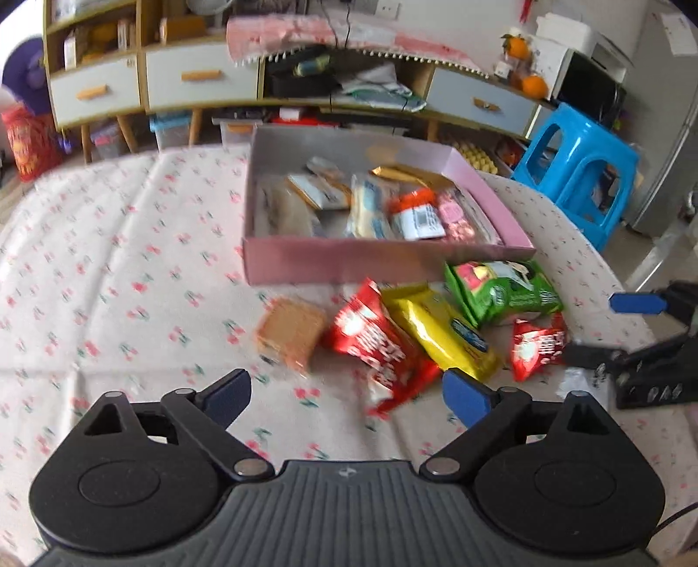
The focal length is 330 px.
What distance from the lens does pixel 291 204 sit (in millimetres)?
265

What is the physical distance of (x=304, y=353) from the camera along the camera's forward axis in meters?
0.184

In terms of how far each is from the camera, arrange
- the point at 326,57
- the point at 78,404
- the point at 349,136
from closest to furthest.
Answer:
the point at 78,404
the point at 349,136
the point at 326,57

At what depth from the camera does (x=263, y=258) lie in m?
0.213

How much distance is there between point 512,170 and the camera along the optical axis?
1269 millimetres

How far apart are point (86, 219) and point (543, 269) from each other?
501mm

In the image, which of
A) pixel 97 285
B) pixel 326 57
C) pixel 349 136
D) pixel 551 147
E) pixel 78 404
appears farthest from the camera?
pixel 551 147

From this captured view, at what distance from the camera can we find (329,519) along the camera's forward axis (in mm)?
46

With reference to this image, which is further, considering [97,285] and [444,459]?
[97,285]

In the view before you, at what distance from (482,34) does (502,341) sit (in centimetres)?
138.3

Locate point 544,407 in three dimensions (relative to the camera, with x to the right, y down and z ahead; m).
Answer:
(0.060, 0.034, 0.082)

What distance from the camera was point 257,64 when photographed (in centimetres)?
76.0

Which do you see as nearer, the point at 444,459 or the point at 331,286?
the point at 444,459

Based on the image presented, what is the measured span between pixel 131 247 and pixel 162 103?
0.880 m

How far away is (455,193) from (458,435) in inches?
9.06

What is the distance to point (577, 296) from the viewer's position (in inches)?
11.98

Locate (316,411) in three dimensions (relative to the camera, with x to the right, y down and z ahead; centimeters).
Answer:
(-1.8, 6.7, 18.2)

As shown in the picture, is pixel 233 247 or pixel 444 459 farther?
pixel 233 247

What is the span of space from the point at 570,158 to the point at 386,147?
0.758 metres

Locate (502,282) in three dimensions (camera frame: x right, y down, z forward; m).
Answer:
(0.116, -0.010, 0.222)

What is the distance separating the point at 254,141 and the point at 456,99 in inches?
38.15

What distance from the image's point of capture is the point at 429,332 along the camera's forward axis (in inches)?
7.80

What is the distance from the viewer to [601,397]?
20.5cm
